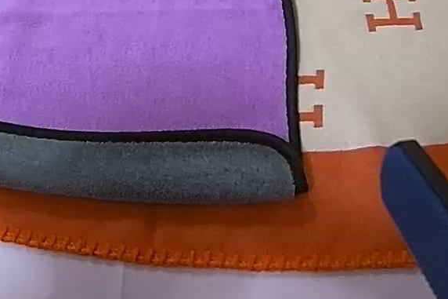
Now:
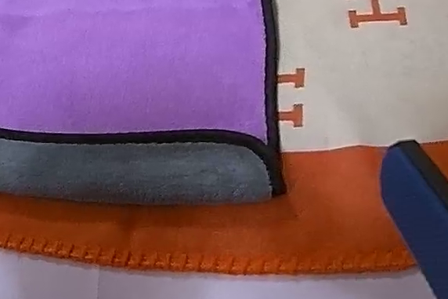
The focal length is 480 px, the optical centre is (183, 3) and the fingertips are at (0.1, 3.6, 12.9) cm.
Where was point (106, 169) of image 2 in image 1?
[130, 167]
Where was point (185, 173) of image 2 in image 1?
[209, 171]
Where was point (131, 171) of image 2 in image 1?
[155, 170]
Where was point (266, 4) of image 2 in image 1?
[287, 6]
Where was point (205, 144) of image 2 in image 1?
[229, 143]
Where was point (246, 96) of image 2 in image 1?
[267, 96]
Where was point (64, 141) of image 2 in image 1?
[88, 139]
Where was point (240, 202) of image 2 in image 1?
[264, 200]
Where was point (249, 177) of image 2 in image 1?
[273, 176]
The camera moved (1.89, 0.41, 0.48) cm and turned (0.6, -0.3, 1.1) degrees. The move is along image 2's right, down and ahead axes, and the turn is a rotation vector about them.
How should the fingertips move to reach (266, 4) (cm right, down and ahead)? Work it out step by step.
Match in image 1: (287, 6)
Lens distortion: small
With the camera's turn undone = (287, 6) rotated by (-0.6, 0.3, -1.1) degrees = (290, 9)
Disparity in x = 290 - 266 = 24 px
Pixels from centre = 290 - 183 = 107 px
Depth = (focal length · move right - pixels from centre · move ahead) / disparity = (480 · 1.89 - 107 · 0.48) / 24 = (907.2 - 51.36) / 24 = 855.84 / 24 = 35.7 cm
Right of the camera = (x - centre x) · depth / focal length = (266 - 183) · 35.7 / 480 = 6.2 cm
Down from the camera = (y - centre y) · depth / focal length = (4 - 3) · 35.7 / 480 = 0.1 cm
Offset = (right, down, depth) - fingertips = (6.2, 0.1, 35.7) - (0.1, 3.6, 12.9) = (6.1, -3.5, 22.8) cm
Between the fingers? no
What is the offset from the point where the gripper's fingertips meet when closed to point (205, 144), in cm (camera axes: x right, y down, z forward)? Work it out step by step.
Match in image 1: (229, 143)
Lens distortion: small
With the camera's turn undone = (229, 143) rotated by (-0.6, 0.3, -1.1) degrees = (234, 148)
Disparity in x = 234 - 205 = 29 px
Pixels from centre = 234 - 183 = 51 px
Depth = (focal length · move right - pixels from centre · move ahead) / disparity = (480 · 1.89 - 51 · 0.48) / 29 = (907.2 - 24.48) / 29 = 882.72 / 29 = 30.4 cm
Right of the camera ≈ 1.4 cm
Down from the camera ≈ 9.2 cm
Offset = (right, down, depth) - fingertips = (1.4, 9.2, 30.4) - (0.1, 3.6, 12.9) = (1.3, 5.6, 17.5) cm
Between the fingers? no
